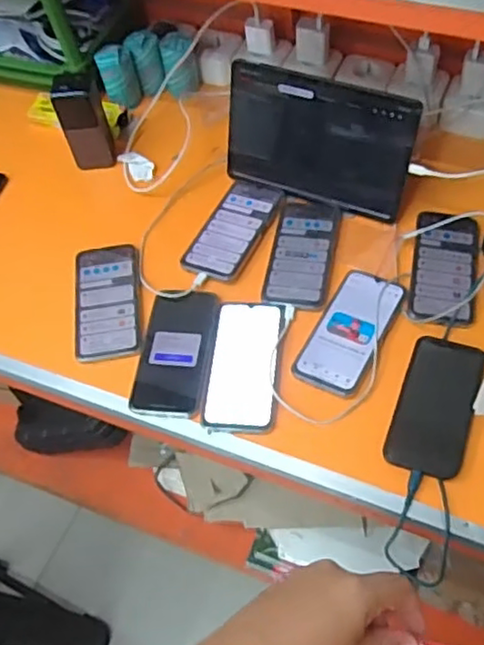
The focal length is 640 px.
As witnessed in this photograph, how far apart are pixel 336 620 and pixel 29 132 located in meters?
0.881

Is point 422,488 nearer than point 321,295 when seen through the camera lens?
Yes

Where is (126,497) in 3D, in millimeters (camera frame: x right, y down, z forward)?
(-237, 363, 1324)

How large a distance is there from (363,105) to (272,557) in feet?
2.646

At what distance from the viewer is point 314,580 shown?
0.382m

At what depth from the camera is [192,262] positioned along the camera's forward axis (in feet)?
2.701

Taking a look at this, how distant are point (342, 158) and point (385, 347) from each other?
267 mm

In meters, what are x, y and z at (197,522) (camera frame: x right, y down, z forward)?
(-0.088, 0.406, 1.282)

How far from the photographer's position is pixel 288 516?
1171 mm

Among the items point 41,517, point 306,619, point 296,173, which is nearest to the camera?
point 306,619

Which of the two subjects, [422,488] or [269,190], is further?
[269,190]

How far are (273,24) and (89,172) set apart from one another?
1.161ft

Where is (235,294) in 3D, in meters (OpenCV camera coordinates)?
(-0.007, -0.034, 0.794)

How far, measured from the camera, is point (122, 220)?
3.291 ft

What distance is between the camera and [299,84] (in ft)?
2.604

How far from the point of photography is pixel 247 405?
0.709 meters

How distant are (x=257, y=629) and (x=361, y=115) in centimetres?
62.4

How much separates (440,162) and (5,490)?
4.580 feet

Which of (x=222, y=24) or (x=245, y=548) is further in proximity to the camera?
(x=245, y=548)

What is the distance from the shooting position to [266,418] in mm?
700

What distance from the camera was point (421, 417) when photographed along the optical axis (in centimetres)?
68.8

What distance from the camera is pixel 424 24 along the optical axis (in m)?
0.651

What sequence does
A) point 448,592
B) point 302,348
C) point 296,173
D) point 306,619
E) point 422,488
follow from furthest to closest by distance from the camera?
point 448,592 > point 296,173 > point 302,348 > point 422,488 > point 306,619
